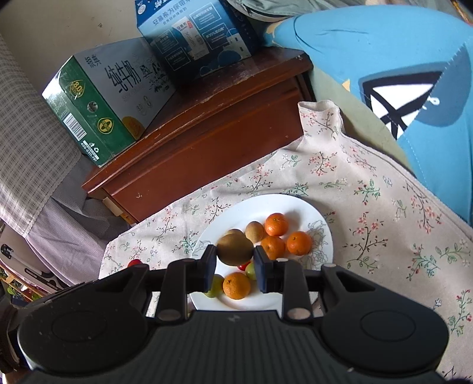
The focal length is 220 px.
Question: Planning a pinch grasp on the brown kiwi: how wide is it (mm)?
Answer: approximately 23 mm

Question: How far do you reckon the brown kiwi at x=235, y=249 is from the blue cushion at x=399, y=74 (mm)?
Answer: approximately 182 mm

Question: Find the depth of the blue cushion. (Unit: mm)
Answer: approximately 112 mm

